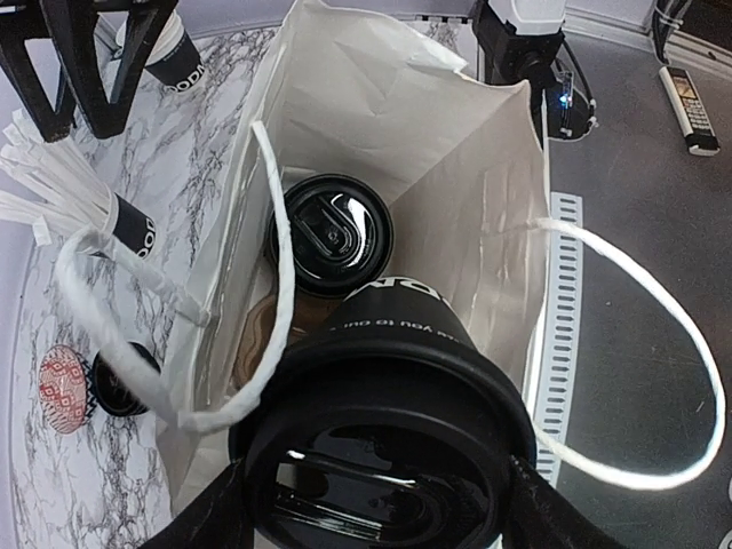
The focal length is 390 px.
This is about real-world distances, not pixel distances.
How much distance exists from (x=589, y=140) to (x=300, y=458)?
47.0 centimetres

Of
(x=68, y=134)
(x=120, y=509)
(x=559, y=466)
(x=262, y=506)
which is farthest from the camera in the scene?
(x=120, y=509)

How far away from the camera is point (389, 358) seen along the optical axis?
0.284 feet

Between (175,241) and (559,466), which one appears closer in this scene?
(559,466)

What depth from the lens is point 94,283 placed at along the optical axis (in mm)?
457

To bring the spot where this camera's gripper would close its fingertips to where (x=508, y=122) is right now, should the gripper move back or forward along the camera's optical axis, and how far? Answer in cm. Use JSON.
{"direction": "forward", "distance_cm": 8.4}

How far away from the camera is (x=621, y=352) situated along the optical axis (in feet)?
1.141

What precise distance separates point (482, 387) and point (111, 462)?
1.784 ft

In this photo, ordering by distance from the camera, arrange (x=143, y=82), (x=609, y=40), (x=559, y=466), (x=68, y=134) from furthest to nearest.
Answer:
1. (x=143, y=82)
2. (x=609, y=40)
3. (x=559, y=466)
4. (x=68, y=134)

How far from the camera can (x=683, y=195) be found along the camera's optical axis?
0.365 meters

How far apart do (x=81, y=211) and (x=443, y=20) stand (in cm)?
53.8

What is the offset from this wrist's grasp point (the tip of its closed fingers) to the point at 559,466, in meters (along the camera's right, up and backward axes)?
(0.191, -0.136, -0.243)

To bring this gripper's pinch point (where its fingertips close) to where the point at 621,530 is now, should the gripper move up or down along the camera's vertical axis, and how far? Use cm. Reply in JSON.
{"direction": "down", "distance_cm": 22.2}

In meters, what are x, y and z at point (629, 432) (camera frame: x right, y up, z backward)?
(0.274, -0.161, -0.329)

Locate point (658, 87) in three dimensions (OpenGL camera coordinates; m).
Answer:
(0.403, 0.275, -0.395)

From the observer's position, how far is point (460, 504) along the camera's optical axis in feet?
0.271

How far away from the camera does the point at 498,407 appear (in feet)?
0.283

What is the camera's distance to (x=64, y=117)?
0.482 ft

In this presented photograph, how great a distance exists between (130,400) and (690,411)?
64.7 centimetres

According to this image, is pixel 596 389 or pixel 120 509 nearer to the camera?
pixel 596 389

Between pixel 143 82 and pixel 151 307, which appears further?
pixel 143 82

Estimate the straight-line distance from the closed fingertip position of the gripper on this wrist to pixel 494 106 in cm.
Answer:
17.9

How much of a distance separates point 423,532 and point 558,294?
33.9 centimetres

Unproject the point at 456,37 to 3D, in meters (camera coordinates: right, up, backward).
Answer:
(0.113, 0.332, -0.444)

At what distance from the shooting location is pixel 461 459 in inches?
3.09

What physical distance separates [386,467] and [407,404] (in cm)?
2.0

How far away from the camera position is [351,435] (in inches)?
3.19
